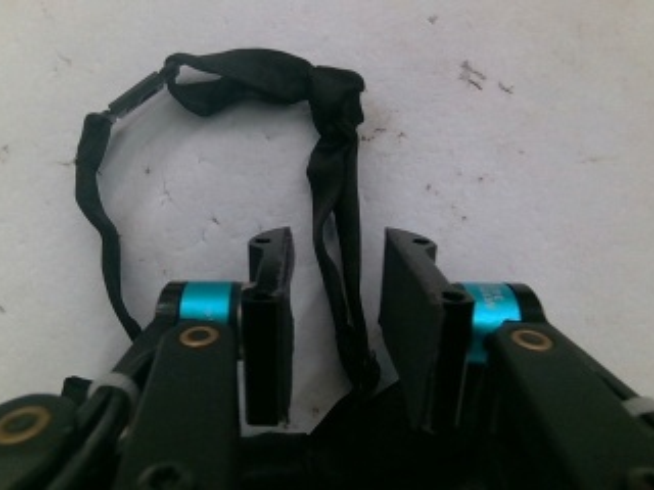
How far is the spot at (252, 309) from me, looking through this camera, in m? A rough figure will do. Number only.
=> 0.07
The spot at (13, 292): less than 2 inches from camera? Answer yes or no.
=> No.
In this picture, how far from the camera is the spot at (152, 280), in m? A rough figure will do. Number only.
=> 0.12
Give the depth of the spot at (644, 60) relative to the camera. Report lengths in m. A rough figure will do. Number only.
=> 0.13
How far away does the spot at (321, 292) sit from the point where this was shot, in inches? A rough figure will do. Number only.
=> 5
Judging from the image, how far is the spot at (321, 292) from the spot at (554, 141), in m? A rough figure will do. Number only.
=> 0.08
